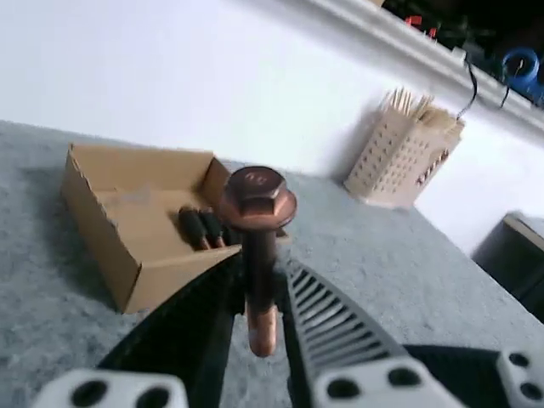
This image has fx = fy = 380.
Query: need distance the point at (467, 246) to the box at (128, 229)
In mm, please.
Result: 991 mm.
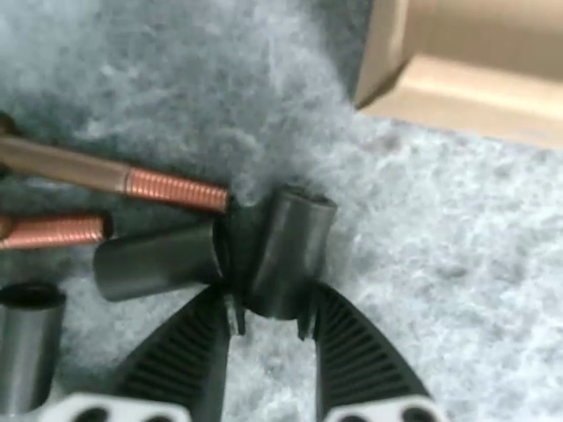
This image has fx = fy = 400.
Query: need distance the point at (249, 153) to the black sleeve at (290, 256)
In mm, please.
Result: 32 mm.
